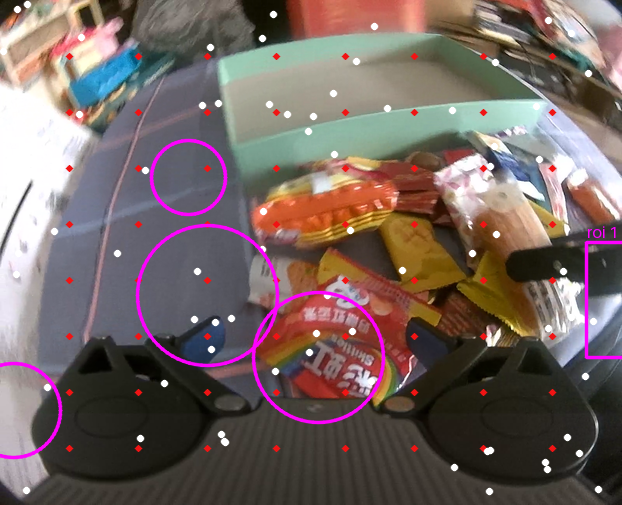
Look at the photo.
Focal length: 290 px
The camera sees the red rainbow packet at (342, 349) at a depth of 14.1 cm.
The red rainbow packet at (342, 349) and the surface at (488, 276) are 10.9 cm apart.
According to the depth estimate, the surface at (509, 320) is 15.6 cm from the camera.
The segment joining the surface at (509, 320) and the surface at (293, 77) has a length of 39.8 cm.
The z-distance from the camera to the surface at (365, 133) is 24.1 cm.
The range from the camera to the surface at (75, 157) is 38.5 cm.
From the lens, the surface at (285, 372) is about 14.3 cm away.
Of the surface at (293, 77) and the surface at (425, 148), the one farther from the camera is the surface at (293, 77).
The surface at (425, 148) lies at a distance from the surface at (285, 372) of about 25.4 cm.
